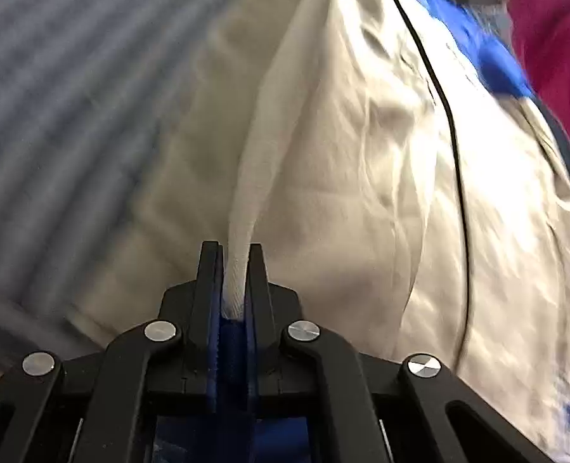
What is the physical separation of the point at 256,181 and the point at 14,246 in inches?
4.41

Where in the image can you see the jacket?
(354, 148)

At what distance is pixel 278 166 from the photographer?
0.191 meters

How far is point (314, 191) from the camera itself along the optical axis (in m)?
0.199

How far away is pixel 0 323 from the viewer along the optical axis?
121mm

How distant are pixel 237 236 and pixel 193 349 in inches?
3.49

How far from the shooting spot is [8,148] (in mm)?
137

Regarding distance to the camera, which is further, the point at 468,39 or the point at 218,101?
the point at 468,39

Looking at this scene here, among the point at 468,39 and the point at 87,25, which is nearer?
the point at 87,25

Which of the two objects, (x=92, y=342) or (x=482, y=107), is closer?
(x=92, y=342)

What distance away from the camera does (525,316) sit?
0.383 m

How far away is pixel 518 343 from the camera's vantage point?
35.6 centimetres

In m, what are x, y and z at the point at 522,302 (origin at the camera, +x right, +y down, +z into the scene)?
(0.275, 0.093, 0.386)

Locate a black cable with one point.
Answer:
(455, 152)

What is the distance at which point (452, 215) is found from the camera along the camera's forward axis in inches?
12.30

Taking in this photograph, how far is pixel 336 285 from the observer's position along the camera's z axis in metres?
0.193

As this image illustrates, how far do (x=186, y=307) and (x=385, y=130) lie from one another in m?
0.221

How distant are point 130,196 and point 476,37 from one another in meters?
0.732

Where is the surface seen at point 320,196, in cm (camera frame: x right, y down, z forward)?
(1.8, -1.8, 20.1)
